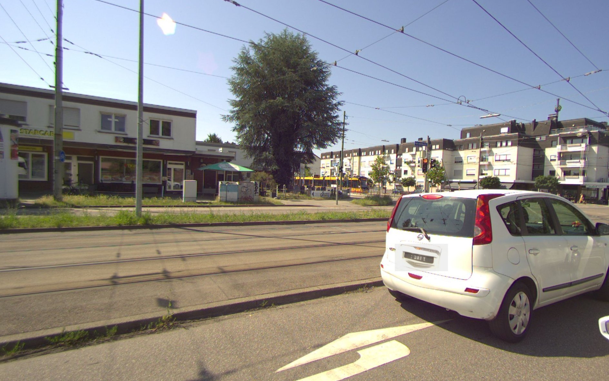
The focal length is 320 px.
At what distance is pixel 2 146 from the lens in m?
15.7

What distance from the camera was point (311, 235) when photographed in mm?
8990

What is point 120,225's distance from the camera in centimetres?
918

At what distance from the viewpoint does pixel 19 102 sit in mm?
21243

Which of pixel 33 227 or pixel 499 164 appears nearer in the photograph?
pixel 33 227

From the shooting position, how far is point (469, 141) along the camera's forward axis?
6882 centimetres

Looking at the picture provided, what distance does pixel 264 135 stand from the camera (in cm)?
4147

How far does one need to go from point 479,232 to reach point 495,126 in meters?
76.4

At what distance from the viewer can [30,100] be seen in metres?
21.5

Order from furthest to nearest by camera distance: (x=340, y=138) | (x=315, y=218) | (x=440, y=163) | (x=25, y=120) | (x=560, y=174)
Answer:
(x=440, y=163), (x=560, y=174), (x=340, y=138), (x=25, y=120), (x=315, y=218)

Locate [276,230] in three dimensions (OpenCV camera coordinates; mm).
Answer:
(-857, 1190, 9778)

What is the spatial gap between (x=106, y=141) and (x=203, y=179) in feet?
28.8

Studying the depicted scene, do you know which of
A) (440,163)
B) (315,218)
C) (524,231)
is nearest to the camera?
(524,231)

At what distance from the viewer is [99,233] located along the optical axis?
8195mm

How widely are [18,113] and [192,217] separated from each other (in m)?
19.7

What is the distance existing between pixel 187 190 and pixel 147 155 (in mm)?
8245

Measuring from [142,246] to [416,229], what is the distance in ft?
19.1

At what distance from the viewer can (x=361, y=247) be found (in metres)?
7.76

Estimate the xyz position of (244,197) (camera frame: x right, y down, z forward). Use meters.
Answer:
(-4.35, 0.47, 23.00)

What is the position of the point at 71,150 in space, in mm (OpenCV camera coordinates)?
(-17705, -2901, 24273)

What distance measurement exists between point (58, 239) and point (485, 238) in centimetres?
862

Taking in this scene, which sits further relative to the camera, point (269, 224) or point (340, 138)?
point (340, 138)

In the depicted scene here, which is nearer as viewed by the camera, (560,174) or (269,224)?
(269,224)
